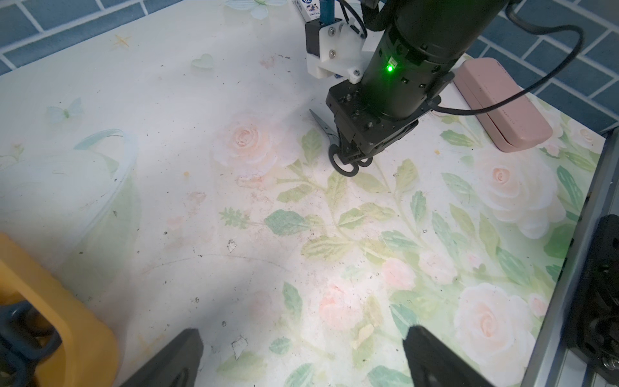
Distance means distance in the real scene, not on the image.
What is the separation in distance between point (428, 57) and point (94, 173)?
0.344m

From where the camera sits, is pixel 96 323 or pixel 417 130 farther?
pixel 417 130

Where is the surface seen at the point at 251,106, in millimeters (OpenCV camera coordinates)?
(-74, -127, 306)

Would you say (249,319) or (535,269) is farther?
(535,269)

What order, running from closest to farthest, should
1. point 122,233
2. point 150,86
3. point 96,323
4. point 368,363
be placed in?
1. point 96,323
2. point 368,363
3. point 122,233
4. point 150,86

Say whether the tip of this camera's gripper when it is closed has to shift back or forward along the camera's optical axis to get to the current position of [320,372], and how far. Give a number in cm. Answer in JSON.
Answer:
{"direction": "forward", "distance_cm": 10.6}

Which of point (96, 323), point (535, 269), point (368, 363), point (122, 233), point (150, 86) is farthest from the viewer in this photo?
point (150, 86)

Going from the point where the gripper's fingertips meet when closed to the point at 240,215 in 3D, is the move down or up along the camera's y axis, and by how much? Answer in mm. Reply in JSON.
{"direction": "up", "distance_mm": 37}

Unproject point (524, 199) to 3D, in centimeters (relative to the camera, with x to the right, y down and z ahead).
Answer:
(30.2, -0.5, 29.6)

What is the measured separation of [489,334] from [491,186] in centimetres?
17.9

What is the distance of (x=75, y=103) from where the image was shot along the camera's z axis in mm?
283

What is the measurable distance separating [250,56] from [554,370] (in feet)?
1.724

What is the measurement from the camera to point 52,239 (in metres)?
0.219

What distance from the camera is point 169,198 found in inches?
9.72

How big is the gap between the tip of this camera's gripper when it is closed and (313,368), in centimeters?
14.2

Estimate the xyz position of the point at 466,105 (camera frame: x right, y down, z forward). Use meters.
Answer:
(0.266, -0.149, 0.353)

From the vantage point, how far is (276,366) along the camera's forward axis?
19.9 centimetres

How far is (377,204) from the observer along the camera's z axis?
10.62 inches

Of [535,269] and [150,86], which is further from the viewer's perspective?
[150,86]

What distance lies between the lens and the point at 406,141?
1.023ft

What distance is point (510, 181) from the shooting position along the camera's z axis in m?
0.306

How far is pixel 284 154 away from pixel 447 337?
263 millimetres

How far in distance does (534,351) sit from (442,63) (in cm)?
29.0

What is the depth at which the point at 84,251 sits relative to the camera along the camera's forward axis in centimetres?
21.8

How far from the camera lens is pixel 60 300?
6.44 inches

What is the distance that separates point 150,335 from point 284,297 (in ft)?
0.411

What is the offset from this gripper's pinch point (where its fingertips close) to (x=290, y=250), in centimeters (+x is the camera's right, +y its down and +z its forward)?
(-1.4, -0.2, 14.3)
